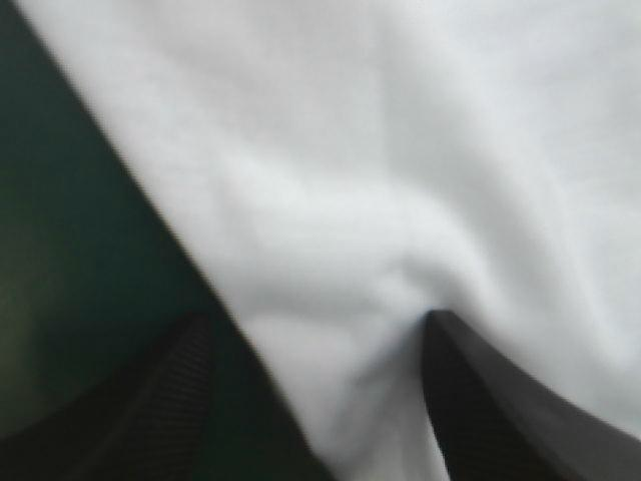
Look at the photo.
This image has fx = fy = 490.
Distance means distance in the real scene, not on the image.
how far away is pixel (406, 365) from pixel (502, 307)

2.7 centimeters

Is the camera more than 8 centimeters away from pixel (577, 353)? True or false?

True

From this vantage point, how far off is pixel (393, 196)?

11.4 centimeters

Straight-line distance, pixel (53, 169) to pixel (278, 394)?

6.9 centimeters

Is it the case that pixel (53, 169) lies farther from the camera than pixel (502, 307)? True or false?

False

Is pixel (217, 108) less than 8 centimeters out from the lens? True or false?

False

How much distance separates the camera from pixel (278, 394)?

11.7 centimeters

